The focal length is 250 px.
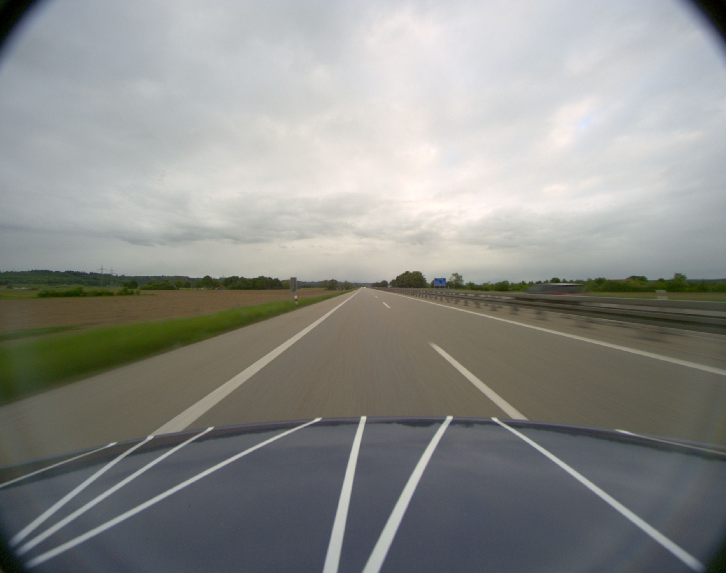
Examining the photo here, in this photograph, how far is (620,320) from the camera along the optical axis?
22.9 ft

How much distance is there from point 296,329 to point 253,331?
1.69 m

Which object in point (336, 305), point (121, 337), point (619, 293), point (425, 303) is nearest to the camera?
point (121, 337)

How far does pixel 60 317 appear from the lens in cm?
2543

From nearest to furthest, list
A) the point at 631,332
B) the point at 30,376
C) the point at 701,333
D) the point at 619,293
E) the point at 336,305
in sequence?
the point at 30,376 → the point at 701,333 → the point at 631,332 → the point at 619,293 → the point at 336,305

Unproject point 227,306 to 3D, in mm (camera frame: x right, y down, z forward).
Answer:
(-20792, 2623, 38595)

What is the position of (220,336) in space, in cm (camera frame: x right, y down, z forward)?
(-528, 172, 936)

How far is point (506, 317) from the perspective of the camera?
11675 millimetres

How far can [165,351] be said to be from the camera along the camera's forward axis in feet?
22.7

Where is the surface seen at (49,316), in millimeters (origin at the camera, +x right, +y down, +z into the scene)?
(-31453, 2729, 25424)

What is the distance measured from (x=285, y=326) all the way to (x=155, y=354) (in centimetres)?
532

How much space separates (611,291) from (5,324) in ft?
135

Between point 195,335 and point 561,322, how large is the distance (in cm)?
1412

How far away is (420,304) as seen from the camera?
68.7ft

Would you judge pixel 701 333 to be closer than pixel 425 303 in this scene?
Yes

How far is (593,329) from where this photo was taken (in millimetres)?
8905

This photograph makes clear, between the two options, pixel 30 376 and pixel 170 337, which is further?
pixel 170 337

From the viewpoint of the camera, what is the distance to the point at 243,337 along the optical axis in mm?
9167

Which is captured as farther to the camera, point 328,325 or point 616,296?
point 616,296

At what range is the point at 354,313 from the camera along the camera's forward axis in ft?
52.0

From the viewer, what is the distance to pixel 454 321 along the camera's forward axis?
10.8m

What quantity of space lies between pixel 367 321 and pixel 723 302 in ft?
74.6

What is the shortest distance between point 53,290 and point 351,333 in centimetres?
10095
